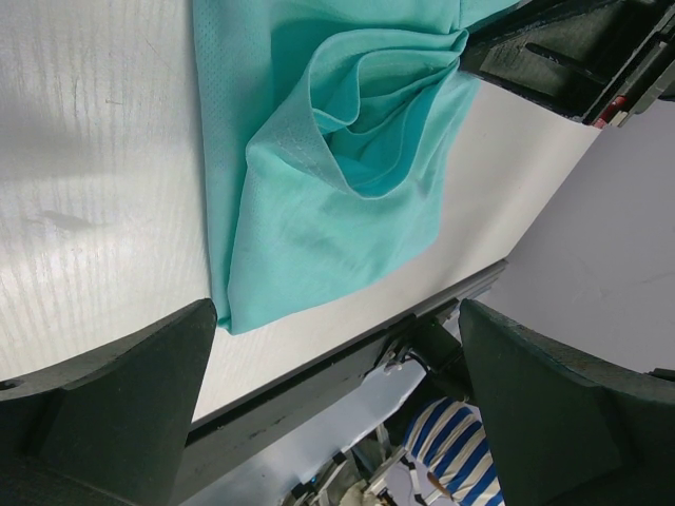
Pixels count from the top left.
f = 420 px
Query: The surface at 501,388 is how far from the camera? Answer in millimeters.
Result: The surface at 501,388 lies at roughly 109 mm from the camera.
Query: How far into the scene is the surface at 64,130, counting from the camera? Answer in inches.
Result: The surface at 64,130 sits 5.3 in from the camera.
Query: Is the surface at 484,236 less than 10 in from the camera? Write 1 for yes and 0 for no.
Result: 0
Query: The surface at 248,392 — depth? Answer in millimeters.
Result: The camera sees the surface at 248,392 at a depth of 386 mm.
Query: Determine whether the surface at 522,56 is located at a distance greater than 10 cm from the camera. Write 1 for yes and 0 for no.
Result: 1
